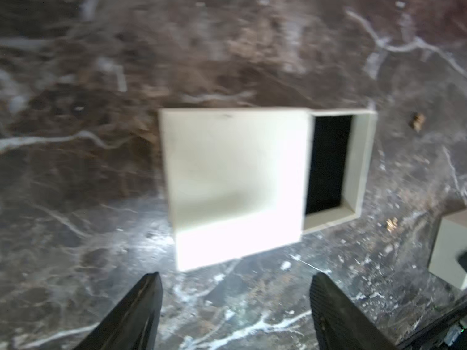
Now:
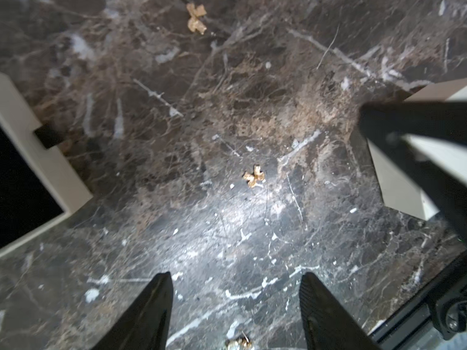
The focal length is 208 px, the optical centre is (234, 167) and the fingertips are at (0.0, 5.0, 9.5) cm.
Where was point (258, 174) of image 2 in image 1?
[394, 223]
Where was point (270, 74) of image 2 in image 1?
[426, 167]
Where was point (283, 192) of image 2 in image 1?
[395, 240]
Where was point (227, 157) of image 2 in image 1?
[387, 206]
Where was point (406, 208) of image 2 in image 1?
[448, 277]
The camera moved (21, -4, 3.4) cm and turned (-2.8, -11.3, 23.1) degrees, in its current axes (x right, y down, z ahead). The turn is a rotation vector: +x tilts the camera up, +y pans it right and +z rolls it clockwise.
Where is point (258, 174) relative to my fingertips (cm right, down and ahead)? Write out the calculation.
In image 1: (394, 223)
Lens distortion: small
Corrected for the turn = (394, 223) rotated by (2.8, 11.3, -23.1) degrees = (480, 133)
Parallax in x = 480 − 258 = 222 px
Pixels from centre = 480 − 234 = 246 px
Depth = (focal length × move right − pixels from centre × move ahead) / parallax = (208 × 21 − 246 × 3.4) / 222 = (4368 − 836.4) / 222 = 3531.6 / 222 = 15.9 cm
Right of the camera = (x − centre x) × depth / focal length = (258 − 234) × 15.9 / 208 = 1.8 cm
Down from the camera = (y − centre y) × depth / focal length = (174 − 167) × 15.9 / 208 = 0.5 cm
From the fingertips = (right, down, depth) − fingertips = (1.8, 0.5, 15.9) − (0.0, 5.0, 9.5) = (1.8, -4.5, 6.4) cm
Is that point where the fingertips would close? no
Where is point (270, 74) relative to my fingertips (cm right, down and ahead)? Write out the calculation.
In image 1: (426, 167)
Lens distortion: small
Corrected for the turn = (426, 167) rotated by (2.8, 11.3, -23.1) degrees = (499, 51)
Parallax in x = 499 − 270 = 229 px
Pixels from centre = 499 − 234 = 265 px
Depth = (focal length × move right − pixels from centre × move ahead) / parallax = (208 × 21 − 265 × 3.4) / 229 = (4368 − 901) / 229 = 3467 / 229 = 15.1 cm
Right of the camera ≈ 2.7 cm
Down from the camera ≈ -6.3 cm
From the fingertips = (right, down, depth) − fingertips = (2.7, -6.3, 15.1) − (0.0, 5.0, 9.5) = (2.7, -11.3, 5.6) cm
Is that point where the fingertips would close? no
